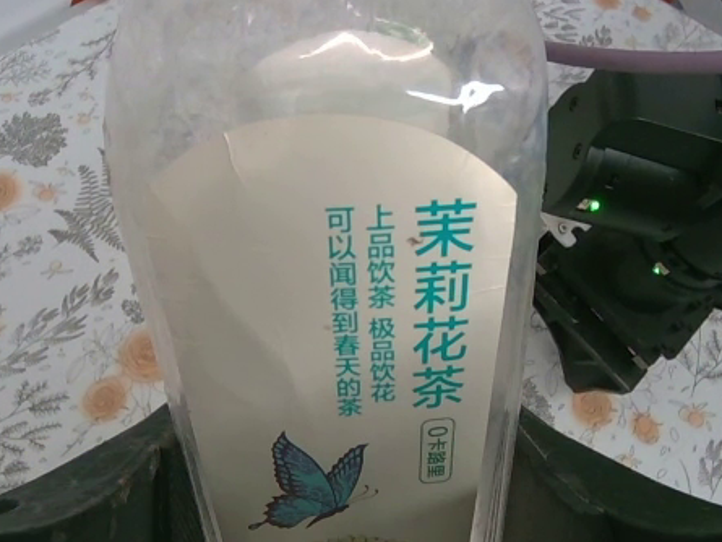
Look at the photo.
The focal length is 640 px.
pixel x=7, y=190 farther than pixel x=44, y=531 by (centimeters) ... 43.8
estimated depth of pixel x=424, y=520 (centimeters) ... 9.6
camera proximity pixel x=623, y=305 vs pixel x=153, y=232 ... pixel x=153, y=232
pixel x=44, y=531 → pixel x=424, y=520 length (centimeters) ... 5.7
